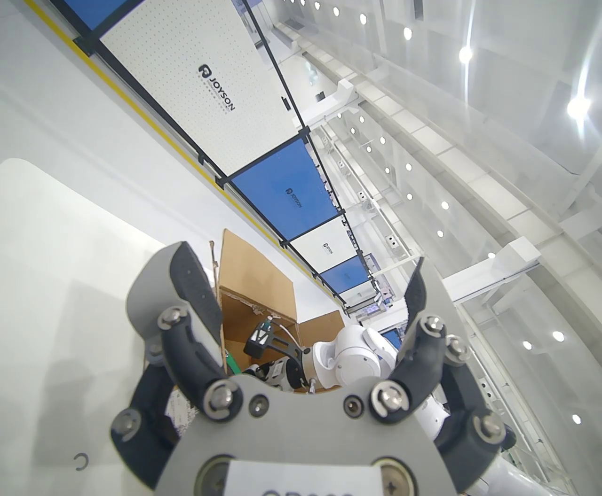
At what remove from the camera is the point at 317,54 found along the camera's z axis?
7302 mm

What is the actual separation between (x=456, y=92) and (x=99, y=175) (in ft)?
19.96

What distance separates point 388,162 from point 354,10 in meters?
4.17

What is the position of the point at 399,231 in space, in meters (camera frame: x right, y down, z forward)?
(2.928, -0.537, 7.105)

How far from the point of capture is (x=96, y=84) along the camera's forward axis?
4.630 feet

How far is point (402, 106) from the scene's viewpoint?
5.89 metres

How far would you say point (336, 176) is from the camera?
290.33 inches

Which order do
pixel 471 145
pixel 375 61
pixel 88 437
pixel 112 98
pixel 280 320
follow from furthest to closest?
1. pixel 375 61
2. pixel 471 145
3. pixel 112 98
4. pixel 280 320
5. pixel 88 437

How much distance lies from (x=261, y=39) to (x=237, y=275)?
223.3 centimetres

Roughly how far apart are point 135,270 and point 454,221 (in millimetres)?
6596

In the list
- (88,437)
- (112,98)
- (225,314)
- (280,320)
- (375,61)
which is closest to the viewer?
(88,437)

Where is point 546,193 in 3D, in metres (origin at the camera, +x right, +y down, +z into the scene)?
(4.378, -1.008, 3.776)

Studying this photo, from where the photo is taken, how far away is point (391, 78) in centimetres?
581.9

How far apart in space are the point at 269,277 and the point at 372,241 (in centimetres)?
682.1

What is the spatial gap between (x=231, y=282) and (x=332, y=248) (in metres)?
3.68

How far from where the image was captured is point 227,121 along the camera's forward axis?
210.5 centimetres

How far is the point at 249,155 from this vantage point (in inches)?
95.29

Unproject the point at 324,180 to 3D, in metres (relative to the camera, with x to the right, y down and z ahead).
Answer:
(0.233, -0.884, 2.929)

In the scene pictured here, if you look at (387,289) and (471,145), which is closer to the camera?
(471,145)

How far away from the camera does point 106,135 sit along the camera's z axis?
132.2 cm

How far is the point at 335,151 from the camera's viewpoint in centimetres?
755.9

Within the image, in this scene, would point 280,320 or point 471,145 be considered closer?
point 280,320
